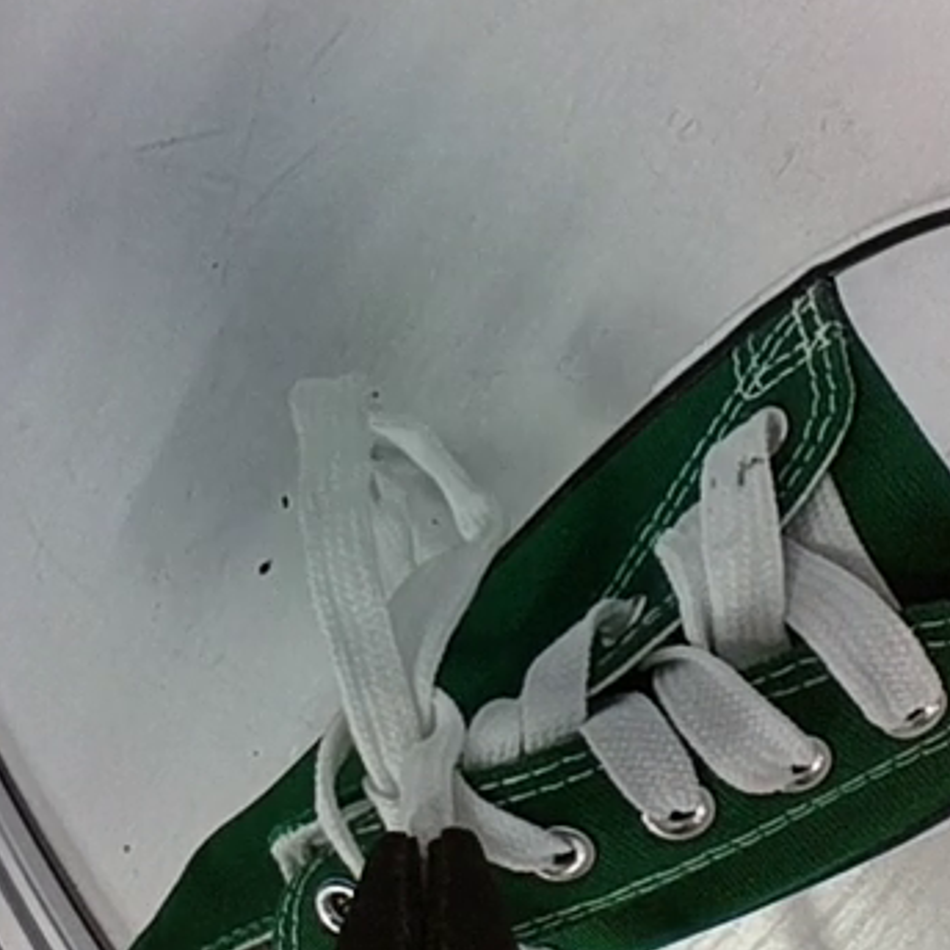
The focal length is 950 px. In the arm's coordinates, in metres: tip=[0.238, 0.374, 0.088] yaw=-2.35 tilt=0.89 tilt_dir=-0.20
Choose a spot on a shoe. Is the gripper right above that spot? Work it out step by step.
Shoe: at (901, 545)
Where the gripper would land: (450, 858)
Gap right in the image ~ 0.043 m
Gap up in the image ~ 0.033 m
Image right, in the arm's axes = (cos(yaw), sin(yaw)) = (cos(-2.35), sin(-2.35)) = (-0.703, -0.711)
Image up, in the arm's axes = (-sin(yaw), cos(yaw)) = (0.711, -0.703)
Move = gap right * image right + gap up * image up = 0.043 * (-0.703, -0.711) + 0.033 * (0.711, -0.703) = (-0.007, -0.054) m
Goal = tip + move = (0.238, 0.374) + (-0.007, -0.054) = (0.231, 0.320) m
Distance to move = sqrt((-0.007)**2 + (-0.054)**2) = 0.054 m
Lined up (within 0.02 m)? 0.054 >= 0.02, so no
